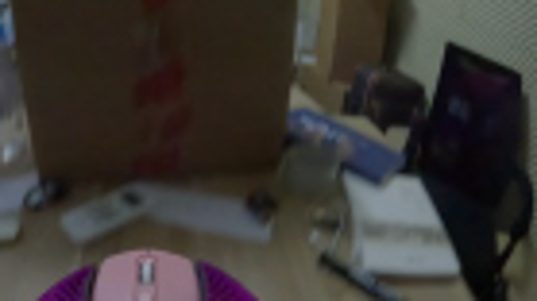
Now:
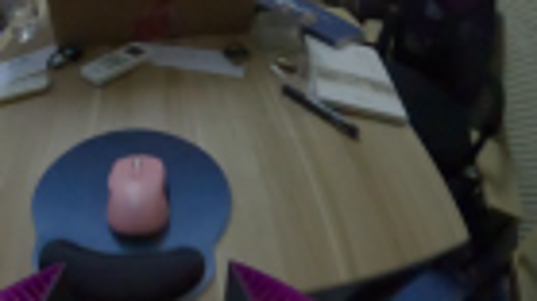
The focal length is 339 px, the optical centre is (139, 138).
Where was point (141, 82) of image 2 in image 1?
[136, 246]
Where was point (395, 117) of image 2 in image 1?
[449, 274]
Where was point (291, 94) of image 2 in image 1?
[331, 265]
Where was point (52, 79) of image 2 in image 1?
[23, 227]
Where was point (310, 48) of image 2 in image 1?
[351, 191]
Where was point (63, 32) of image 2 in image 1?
[45, 163]
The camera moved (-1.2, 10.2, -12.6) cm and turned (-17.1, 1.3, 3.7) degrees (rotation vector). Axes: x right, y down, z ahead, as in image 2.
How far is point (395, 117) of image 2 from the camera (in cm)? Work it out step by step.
Same point in image 1: (449, 274)
Lens distortion: too large to triangulate
Depth ≈ 43.7 cm
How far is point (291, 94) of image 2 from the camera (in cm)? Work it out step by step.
Same point in image 1: (331, 265)
Lens distortion: too large to triangulate
Depth ≈ 49.5 cm
